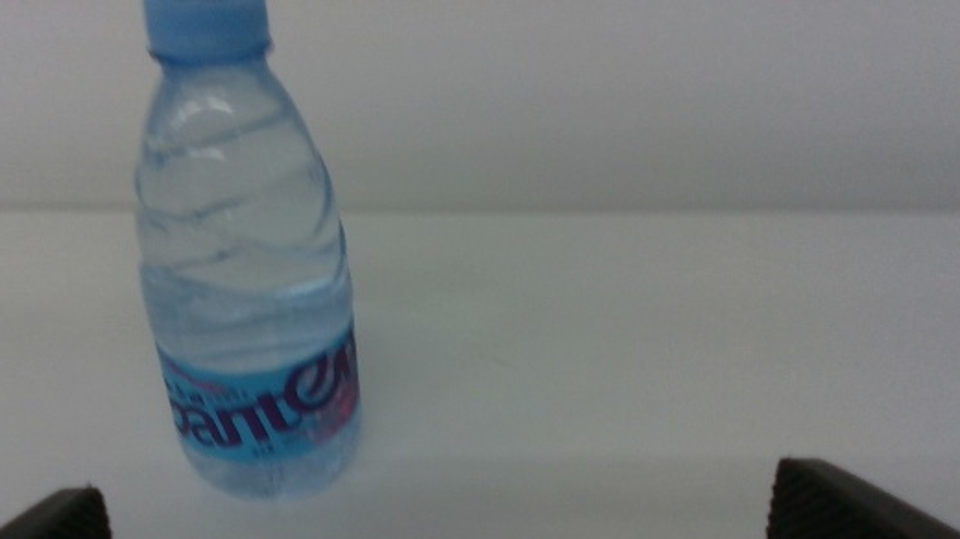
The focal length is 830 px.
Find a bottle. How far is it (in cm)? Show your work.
Pixel: (244, 268)
Endpoints: (143, 254), (343, 239)
Span in pixels = sqrt((343 - 143)**2 + (254 - 239)**2) = 201 px
Physical span ~ 5.8 cm
Distance = focal length * physical span / span in pixels = 830 * 5.8 / 201 = 24.0 cm
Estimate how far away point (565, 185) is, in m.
0.515
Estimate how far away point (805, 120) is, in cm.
48.7
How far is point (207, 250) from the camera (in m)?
0.231
